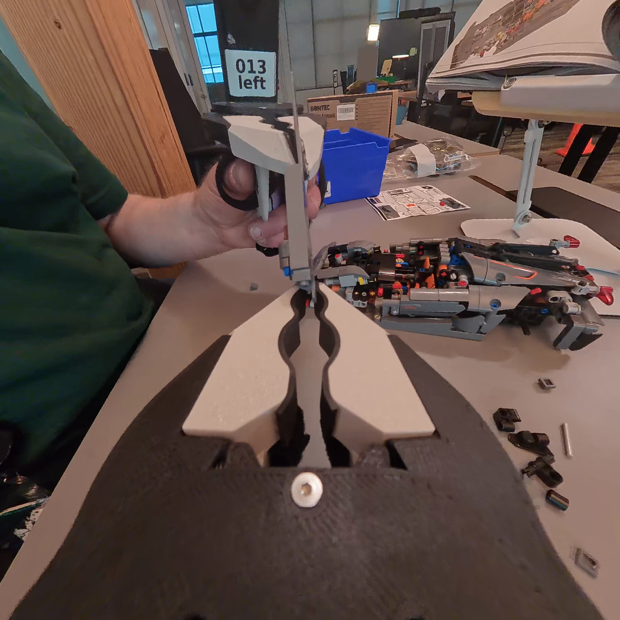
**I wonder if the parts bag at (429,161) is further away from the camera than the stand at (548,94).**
Yes

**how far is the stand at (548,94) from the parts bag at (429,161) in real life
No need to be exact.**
357 millimeters

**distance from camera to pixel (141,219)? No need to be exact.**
354 millimeters

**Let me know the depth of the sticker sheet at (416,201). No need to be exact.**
519 millimeters

